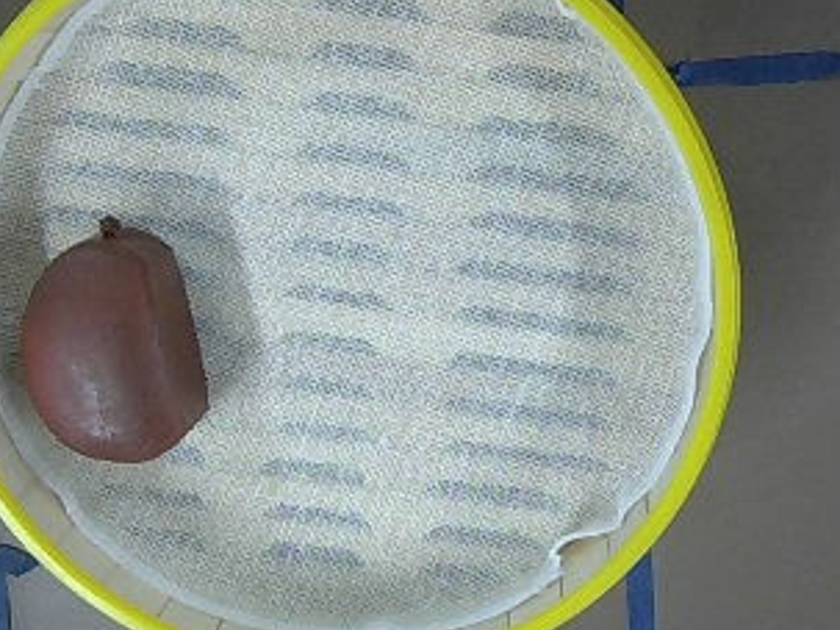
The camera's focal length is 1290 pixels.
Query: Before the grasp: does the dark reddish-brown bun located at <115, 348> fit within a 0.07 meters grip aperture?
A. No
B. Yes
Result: B
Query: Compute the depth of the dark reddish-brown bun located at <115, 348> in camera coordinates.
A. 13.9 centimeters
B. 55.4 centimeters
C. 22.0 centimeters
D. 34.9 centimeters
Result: D
